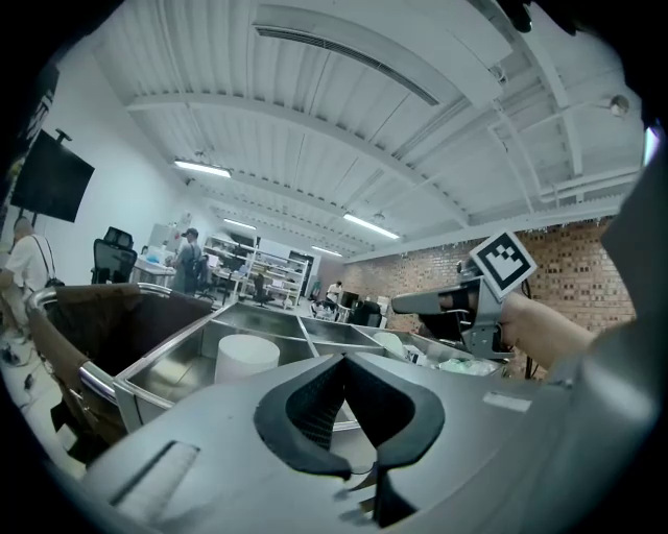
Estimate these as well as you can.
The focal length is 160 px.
Work out how much farther the surface at (410, 270) lies from the camera than the surface at (249, 344) does.

by 2.88 m

depth of the surface at (380, 205)

The camera is 2.71 m from the surface at (380, 205).

Verify: the surface at (366, 201) has smaller depth from the camera than the surface at (229, 260). (yes/no)

yes

